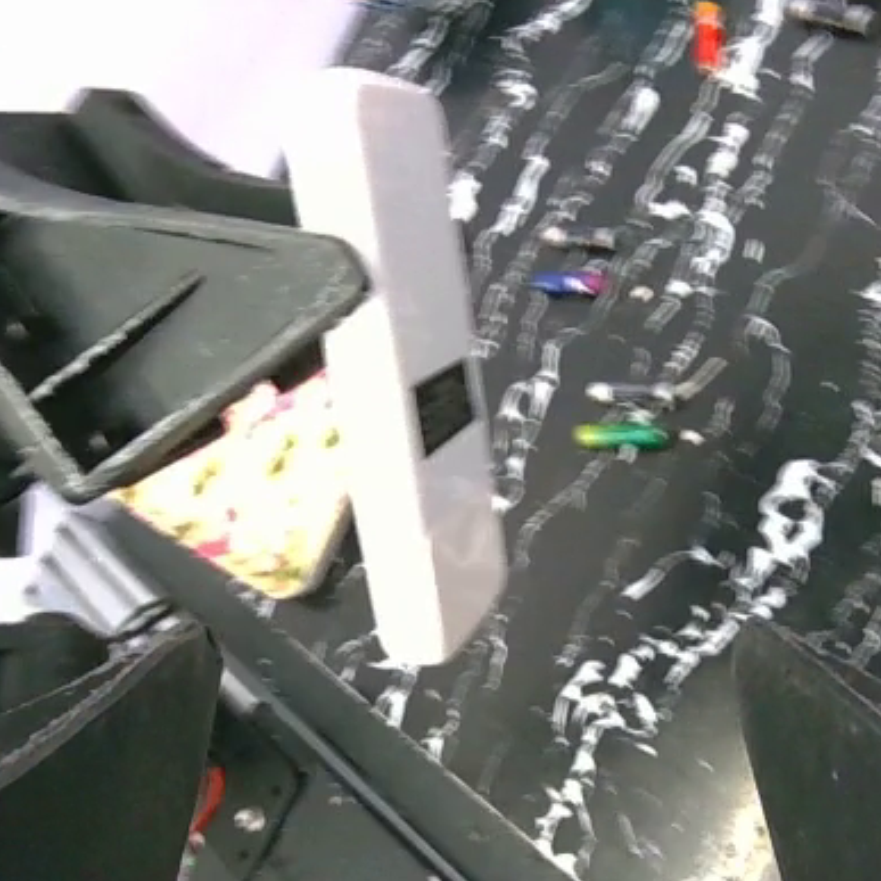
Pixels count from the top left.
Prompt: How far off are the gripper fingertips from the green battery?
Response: Roughly 29.7 cm.

